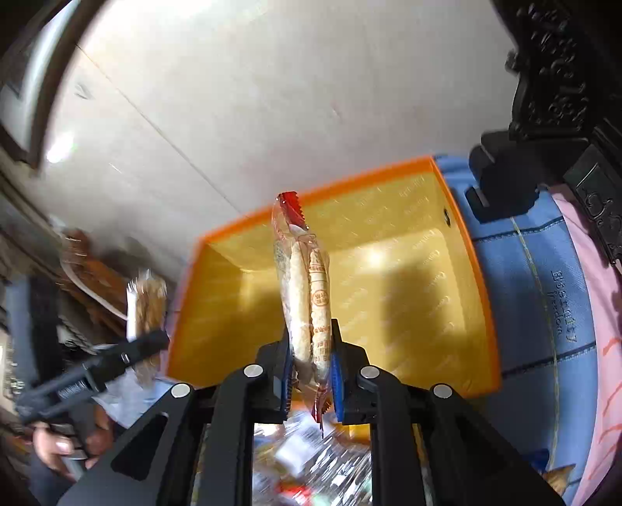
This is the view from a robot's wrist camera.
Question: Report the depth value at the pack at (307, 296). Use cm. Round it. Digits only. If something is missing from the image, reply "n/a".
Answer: 10

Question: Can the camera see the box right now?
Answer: yes

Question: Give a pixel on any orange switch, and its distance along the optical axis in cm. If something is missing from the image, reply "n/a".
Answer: n/a

